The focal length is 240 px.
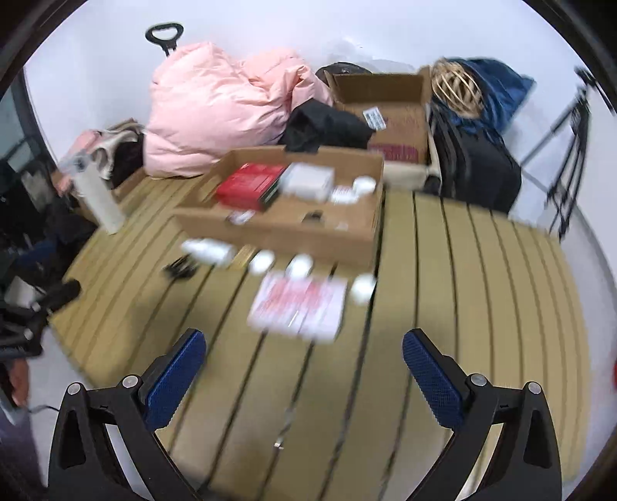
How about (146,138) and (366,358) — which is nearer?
(366,358)

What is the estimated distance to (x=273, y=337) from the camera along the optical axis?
10.34 inches

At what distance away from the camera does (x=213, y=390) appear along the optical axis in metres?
0.225

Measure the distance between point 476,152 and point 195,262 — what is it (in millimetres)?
679

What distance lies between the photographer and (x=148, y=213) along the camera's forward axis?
0.455 m

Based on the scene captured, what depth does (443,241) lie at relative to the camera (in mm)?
325

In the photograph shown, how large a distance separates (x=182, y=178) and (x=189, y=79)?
0.856ft

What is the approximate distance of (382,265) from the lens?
1.018 ft

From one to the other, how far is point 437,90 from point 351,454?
892mm

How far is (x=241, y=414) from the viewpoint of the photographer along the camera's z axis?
20.8 cm

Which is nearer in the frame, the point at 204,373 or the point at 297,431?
the point at 297,431

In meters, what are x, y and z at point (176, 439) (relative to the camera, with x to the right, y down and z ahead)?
(-0.147, 0.206, 0.184)

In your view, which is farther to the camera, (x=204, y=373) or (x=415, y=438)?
(x=204, y=373)

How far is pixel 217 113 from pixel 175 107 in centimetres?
12.2

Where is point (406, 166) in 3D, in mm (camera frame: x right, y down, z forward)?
(207, -193, 424)

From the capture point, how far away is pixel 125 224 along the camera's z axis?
445 millimetres

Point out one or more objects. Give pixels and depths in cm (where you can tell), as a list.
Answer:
- open cardboard box (278, 227): 28.3 cm
- round white tin (364, 185): 39.1 cm
- red box (251, 185): 39.0 cm
- black bag (328, 123): 39.1 cm
- red-and-white leaflet (299, 305): 26.8 cm
- dark suitcase (474, 170)

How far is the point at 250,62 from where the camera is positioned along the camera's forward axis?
0.579 metres
